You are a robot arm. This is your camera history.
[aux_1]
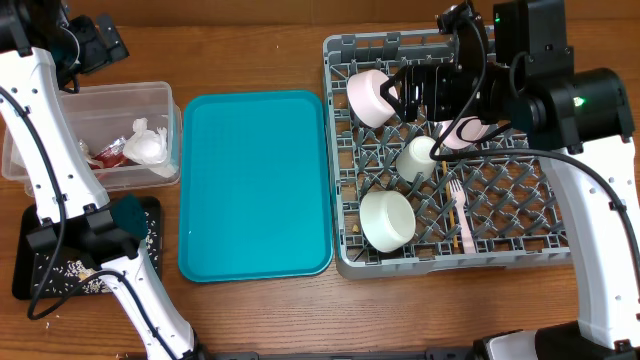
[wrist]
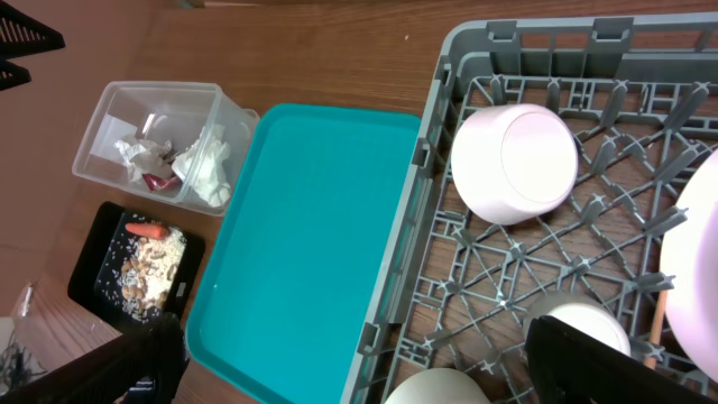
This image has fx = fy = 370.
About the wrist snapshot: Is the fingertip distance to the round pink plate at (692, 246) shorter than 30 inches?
Yes
